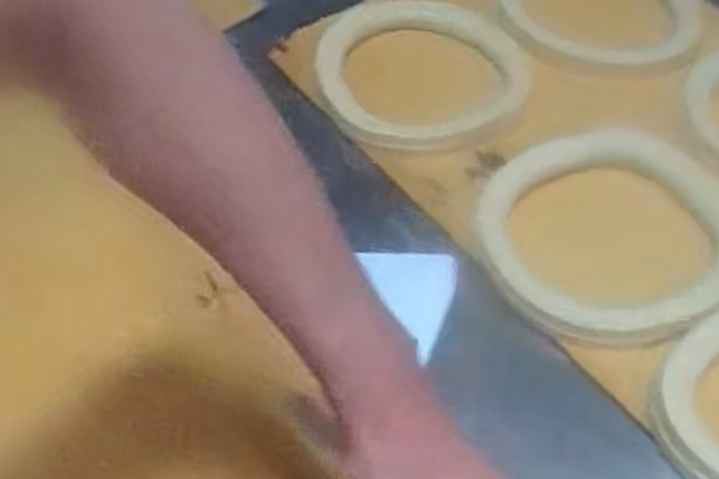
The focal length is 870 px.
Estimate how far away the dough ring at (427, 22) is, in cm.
88.6
